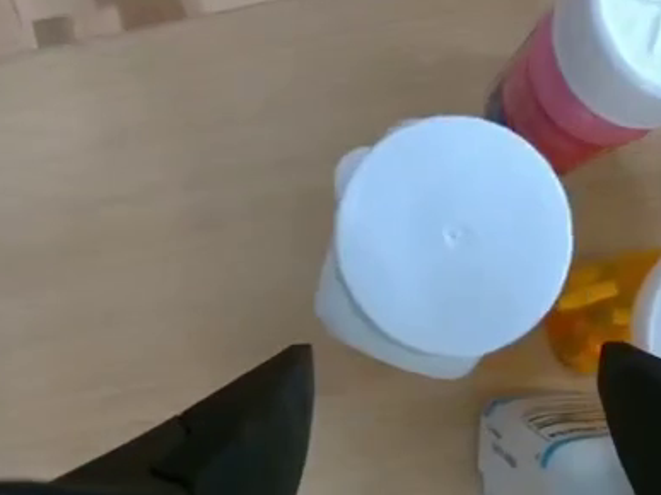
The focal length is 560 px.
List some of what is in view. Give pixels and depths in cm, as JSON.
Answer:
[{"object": "white cap", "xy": [451, 243], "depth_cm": 8.8}]

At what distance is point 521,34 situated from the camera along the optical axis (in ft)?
0.580

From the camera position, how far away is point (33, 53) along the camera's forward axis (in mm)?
177

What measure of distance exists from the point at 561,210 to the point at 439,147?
0.075 ft

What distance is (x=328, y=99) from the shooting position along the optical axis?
17.5 centimetres

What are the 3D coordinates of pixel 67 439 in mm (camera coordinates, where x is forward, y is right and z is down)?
(172, -76, 57)

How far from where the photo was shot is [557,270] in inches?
3.47

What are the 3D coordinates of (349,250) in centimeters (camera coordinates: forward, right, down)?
(8.9, 0.3, 0.0)

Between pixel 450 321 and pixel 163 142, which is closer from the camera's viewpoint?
pixel 450 321

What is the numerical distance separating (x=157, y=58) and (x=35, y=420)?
0.112m

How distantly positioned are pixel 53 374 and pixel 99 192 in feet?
0.181

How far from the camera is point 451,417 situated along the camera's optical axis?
16.9cm

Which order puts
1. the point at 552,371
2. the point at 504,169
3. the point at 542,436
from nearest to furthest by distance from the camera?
the point at 504,169, the point at 542,436, the point at 552,371

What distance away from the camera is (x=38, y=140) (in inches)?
6.92

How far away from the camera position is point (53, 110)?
0.176 meters

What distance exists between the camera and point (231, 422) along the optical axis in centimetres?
7.3

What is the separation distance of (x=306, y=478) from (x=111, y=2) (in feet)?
0.895

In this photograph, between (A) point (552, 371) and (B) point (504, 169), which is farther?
(A) point (552, 371)
